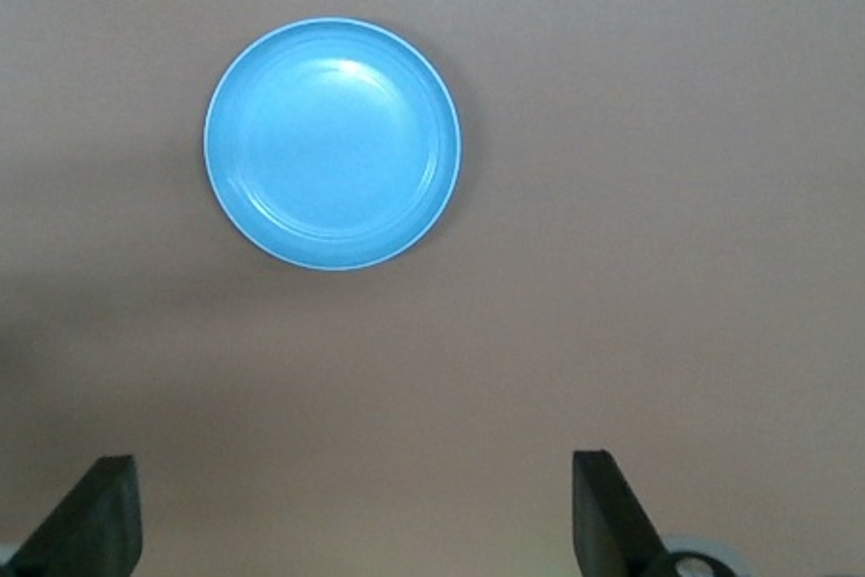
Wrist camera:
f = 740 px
how much further forward from the jaw tips to the blue plate located at (330, 141)
[cm] Reply in plain English. Around 43.4 cm forward.
the move, not forward, that aims the claw at the blue plate located at (330, 141) (cm)? Reply in plain English. Adjust 4.5 cm left and 5.3 cm up.
